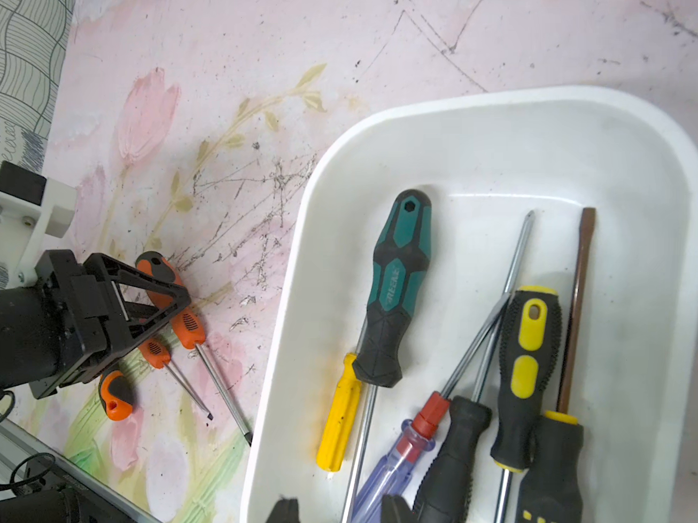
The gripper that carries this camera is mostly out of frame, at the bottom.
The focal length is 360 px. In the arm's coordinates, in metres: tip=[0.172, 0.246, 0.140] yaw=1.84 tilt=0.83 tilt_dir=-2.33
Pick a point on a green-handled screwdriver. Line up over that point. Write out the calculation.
Green-handled screwdriver: pixel (399, 276)
Going straight down, the gripper lands at: (439, 459)
Gap right in the picture ~ -0.014 m
Gap up in the picture ~ 0.090 m
Picture right, in the arm's axes = (cos(yaw), sin(yaw)) = (cos(1.84), sin(1.84)) = (-0.266, 0.964)
Picture up, in the arm's axes = (-sin(yaw), cos(yaw)) = (-0.964, -0.266)
Move = gap right * picture right + gap up * picture up = -0.014 * (-0.266, 0.964) + 0.090 * (-0.964, -0.266) = (-0.083, -0.037) m
Target = tip + move = (0.172, 0.246) + (-0.083, -0.037) = (0.089, 0.209) m
Length of the move = sqrt((-0.083)**2 + (-0.037)**2) = 0.091 m
Lined up already (within 0.02 m)? 0.091 >= 0.02, so no
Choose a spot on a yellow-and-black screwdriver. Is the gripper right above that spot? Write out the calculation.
Yellow-and-black screwdriver: pixel (526, 354)
Going straight down, the gripper lands at: (439, 459)
Gap right in the picture ~ 0.044 m
Gap up in the picture ~ 0.048 m
Picture right, in the arm's axes = (cos(yaw), sin(yaw)) = (cos(1.84), sin(1.84)) = (-0.266, 0.964)
Picture up, in the arm's axes = (-sin(yaw), cos(yaw)) = (-0.964, -0.266)
Move = gap right * picture right + gap up * picture up = 0.044 * (-0.266, 0.964) + 0.048 * (-0.964, -0.266) = (-0.058, 0.030) m
Target = tip + move = (0.172, 0.246) + (-0.058, 0.030) = (0.114, 0.276) m
Length of the move = sqrt((-0.058)**2 + 0.030**2) = 0.065 m
Lined up (within 0.02 m)? 0.065 >= 0.02, so no
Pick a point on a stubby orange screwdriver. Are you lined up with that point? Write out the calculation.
Stubby orange screwdriver: pixel (116, 395)
Going straight down, the gripper lands at: (439, 459)
Gap right in the picture ~ -0.302 m
Gap up in the picture ~ 0.028 m
Picture right, in the arm's axes = (cos(yaw), sin(yaw)) = (cos(1.84), sin(1.84)) = (-0.266, 0.964)
Picture up, in the arm's axes = (-sin(yaw), cos(yaw)) = (-0.964, -0.266)
Move = gap right * picture right + gap up * picture up = -0.302 * (-0.266, 0.964) + 0.028 * (-0.964, -0.266) = (0.053, -0.299) m
Target = tip + move = (0.172, 0.246) + (0.053, -0.299) = (0.225, -0.053) m
Length of the move = sqrt(0.053**2 + (-0.299)**2) = 0.304 m
Lined up (within 0.02 m)? 0.304 >= 0.02, so no
